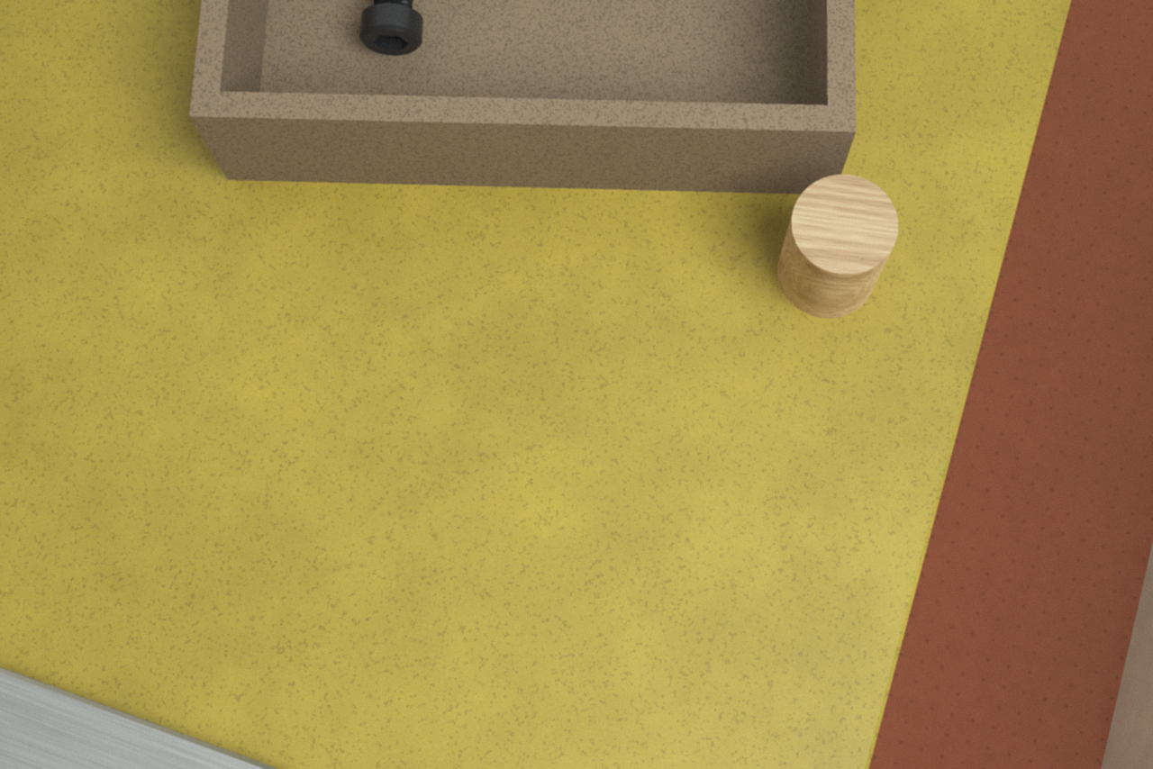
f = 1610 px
- Find the distance between the spot at [53, 550] and the camera.
(A) 0.753m (B) 0.185m (C) 0.373m
- A
- distance from the spot at [53, 550] to the cylinder seen at [836, 245]?
(A) 0.037m (B) 0.388m (C) 0.081m (D) 0.177m
- B
- Please give distance of the spot at [735, 171] from the spot at [788, 243].
(A) 0.054m (B) 0.029m
- A
